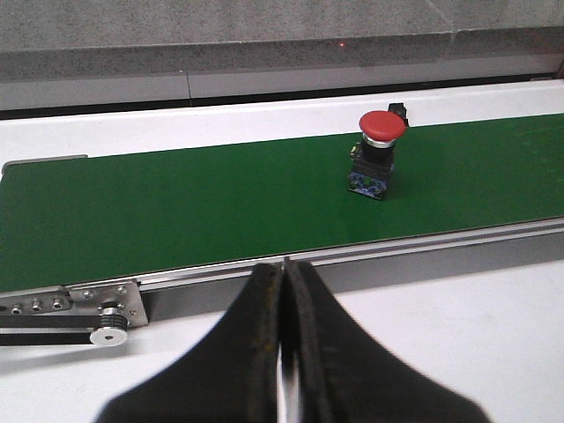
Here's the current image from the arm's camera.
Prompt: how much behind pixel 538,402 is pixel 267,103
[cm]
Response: about 28.8 centimeters

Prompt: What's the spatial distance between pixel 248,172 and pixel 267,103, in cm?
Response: about 23.8 centimeters

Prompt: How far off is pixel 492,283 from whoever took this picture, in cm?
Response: about 42.0 centimeters

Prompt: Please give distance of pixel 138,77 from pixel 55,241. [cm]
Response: about 29.4 centimeters

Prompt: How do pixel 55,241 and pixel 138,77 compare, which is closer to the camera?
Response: pixel 55,241

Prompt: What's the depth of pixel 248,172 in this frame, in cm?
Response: about 42.0 centimeters

